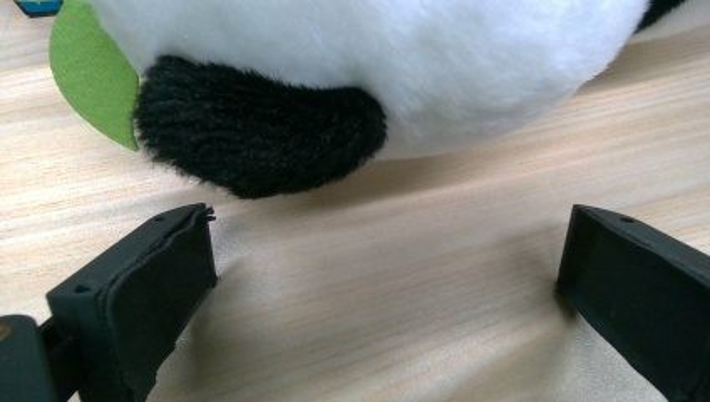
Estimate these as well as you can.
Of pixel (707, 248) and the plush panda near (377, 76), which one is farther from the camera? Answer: pixel (707, 248)
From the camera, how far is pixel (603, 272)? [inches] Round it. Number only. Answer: 3
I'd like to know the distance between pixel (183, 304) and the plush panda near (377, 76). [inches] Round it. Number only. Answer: 2
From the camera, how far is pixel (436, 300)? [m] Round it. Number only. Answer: 0.09
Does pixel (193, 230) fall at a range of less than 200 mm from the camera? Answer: yes
